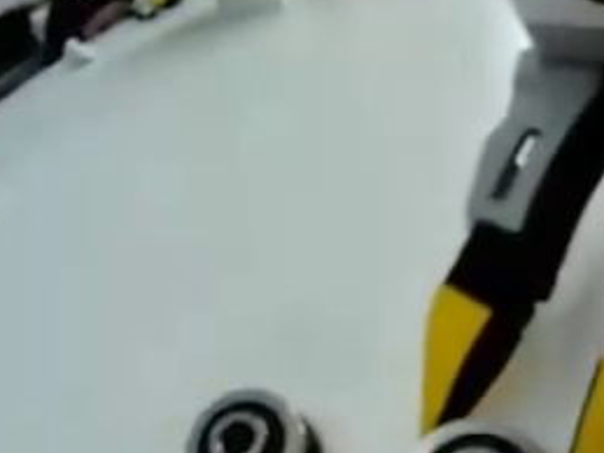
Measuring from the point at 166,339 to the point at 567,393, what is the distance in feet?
0.559

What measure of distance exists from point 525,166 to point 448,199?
0.102 meters

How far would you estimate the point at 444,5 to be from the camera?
0.538 m

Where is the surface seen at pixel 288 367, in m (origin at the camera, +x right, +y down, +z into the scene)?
(-0.007, 0.054, 0.187)

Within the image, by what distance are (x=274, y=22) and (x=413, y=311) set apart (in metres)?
0.568

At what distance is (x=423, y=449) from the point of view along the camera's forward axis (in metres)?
0.126

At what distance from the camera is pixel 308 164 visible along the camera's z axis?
30.5cm

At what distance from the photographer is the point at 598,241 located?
7.32 inches

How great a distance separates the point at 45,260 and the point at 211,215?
137 mm

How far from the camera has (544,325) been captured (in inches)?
6.45

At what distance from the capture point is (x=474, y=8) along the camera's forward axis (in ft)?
1.655

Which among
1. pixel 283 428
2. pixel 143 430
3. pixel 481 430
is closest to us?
pixel 481 430

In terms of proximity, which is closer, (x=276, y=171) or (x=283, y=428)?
(x=283, y=428)

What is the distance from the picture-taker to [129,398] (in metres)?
0.200

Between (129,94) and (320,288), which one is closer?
(320,288)

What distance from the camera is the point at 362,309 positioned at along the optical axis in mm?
199

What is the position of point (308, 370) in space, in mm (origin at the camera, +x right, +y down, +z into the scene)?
(1, 54, 184)

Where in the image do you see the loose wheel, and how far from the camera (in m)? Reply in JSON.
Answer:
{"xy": [253, 451], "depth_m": 0.139}
